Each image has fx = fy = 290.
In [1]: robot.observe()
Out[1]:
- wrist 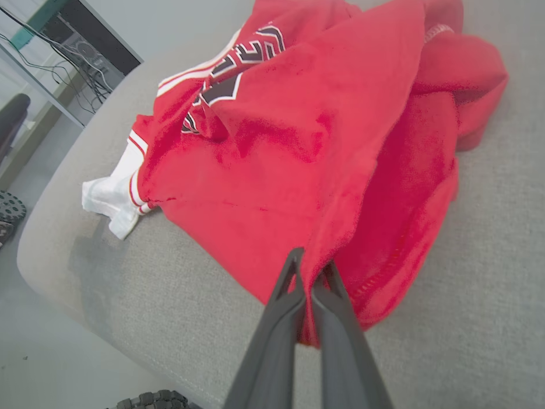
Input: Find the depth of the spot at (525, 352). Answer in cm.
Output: 11.7 cm.
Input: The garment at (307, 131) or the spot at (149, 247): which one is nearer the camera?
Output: The garment at (307, 131).
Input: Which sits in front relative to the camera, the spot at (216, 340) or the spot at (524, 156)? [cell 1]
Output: The spot at (524, 156).
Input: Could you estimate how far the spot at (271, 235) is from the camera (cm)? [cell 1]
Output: 19.8 cm.
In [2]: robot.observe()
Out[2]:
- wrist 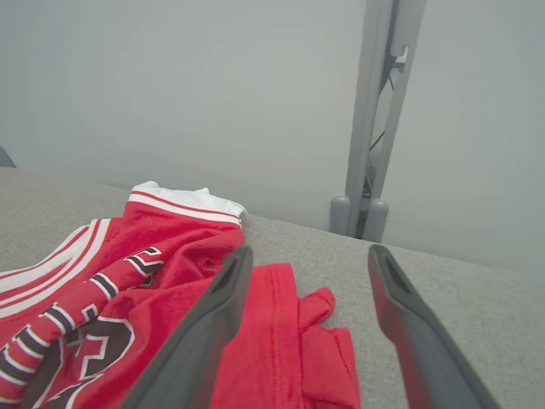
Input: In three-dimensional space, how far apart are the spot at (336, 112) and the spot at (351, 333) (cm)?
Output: 37.9 cm.
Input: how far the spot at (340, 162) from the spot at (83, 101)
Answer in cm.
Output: 59.1 cm.
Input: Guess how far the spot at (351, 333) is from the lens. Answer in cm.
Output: 20.4 cm.
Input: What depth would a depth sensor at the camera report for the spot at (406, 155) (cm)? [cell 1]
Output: 17.4 cm.
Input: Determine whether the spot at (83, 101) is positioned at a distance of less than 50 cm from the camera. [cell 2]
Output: No.
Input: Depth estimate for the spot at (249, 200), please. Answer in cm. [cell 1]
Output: 22.5 cm.
